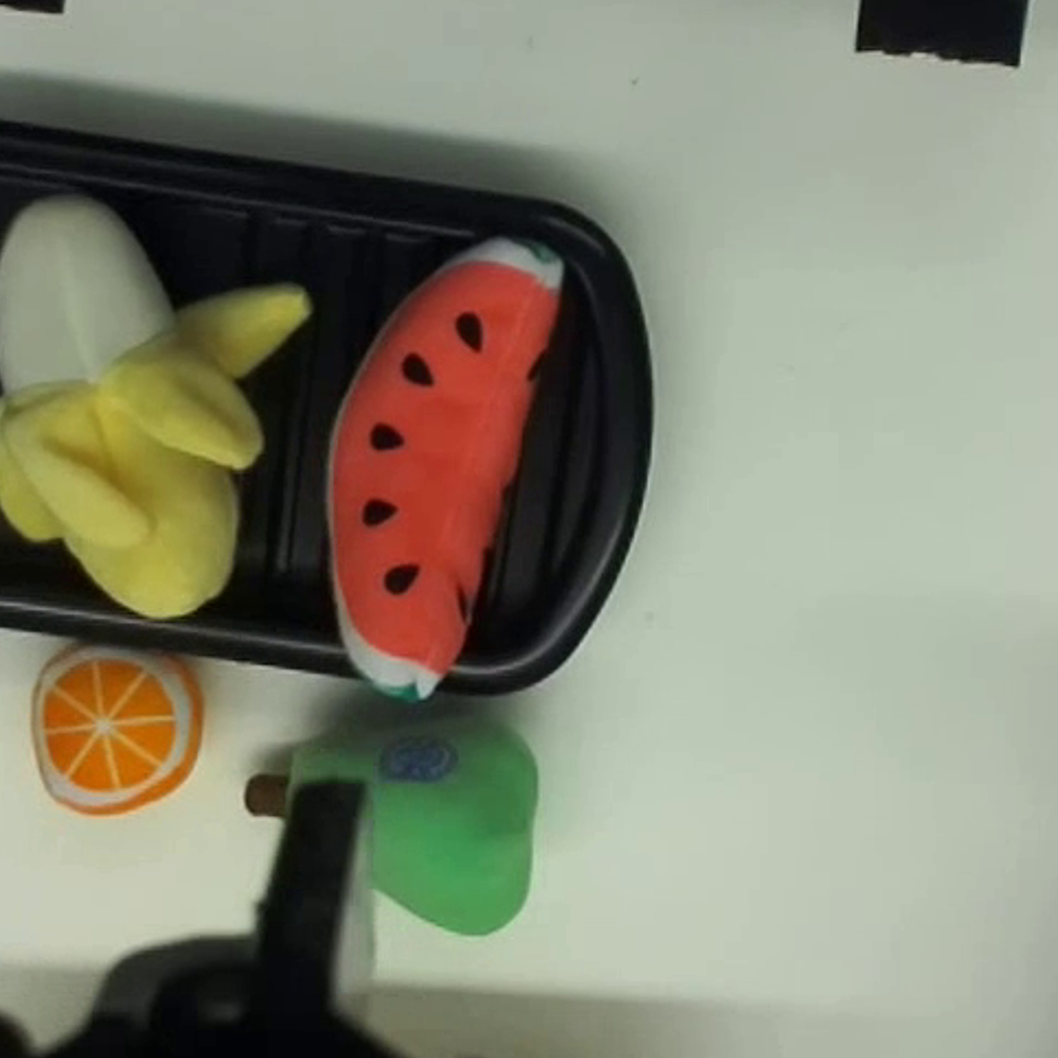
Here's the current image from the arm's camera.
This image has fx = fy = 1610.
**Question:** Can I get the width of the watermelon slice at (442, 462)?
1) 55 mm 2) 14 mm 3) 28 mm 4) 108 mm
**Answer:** 1) 55 mm

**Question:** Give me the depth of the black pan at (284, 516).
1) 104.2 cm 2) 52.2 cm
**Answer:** 2) 52.2 cm

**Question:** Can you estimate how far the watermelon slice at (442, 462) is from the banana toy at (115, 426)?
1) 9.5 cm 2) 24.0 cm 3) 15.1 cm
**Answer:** 1) 9.5 cm

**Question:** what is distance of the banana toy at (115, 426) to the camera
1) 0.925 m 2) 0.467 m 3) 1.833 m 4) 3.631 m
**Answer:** 2) 0.467 m

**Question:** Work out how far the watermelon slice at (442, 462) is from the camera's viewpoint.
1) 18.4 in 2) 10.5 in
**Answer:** 1) 18.4 in

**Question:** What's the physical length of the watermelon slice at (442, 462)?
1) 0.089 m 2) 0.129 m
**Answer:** 2) 0.129 m

